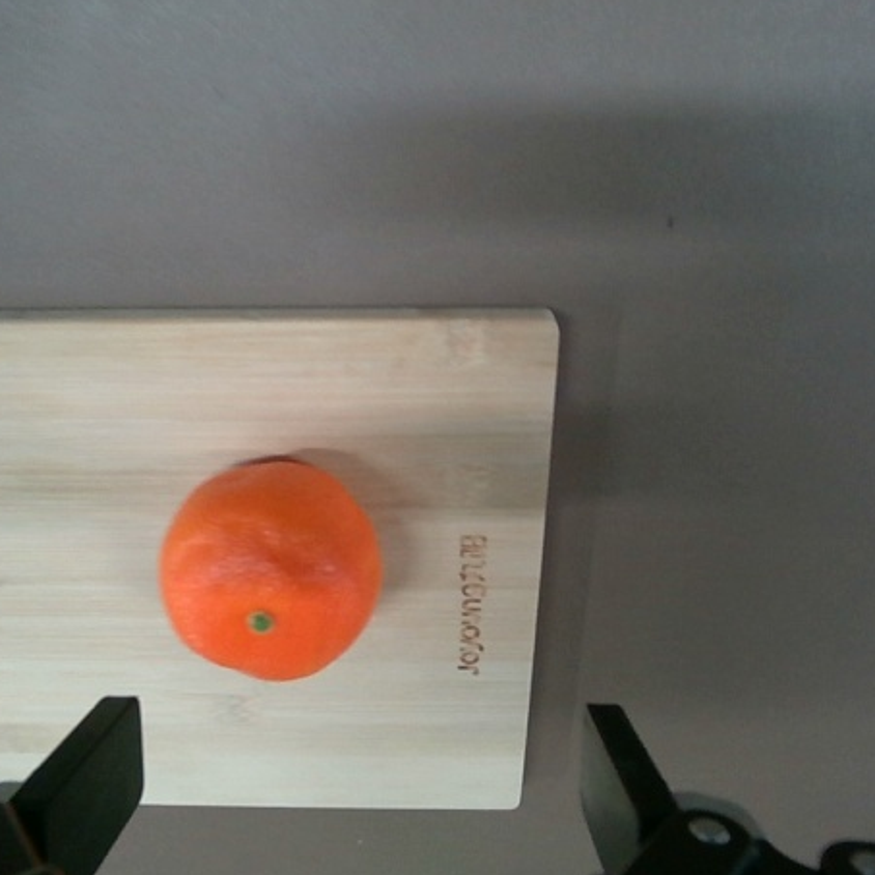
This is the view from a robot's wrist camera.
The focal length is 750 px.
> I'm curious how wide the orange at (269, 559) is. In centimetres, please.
Approximately 7.1 centimetres.
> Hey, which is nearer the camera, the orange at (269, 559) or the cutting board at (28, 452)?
The orange.
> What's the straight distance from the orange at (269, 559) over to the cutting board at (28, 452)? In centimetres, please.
Approximately 11.3 centimetres.
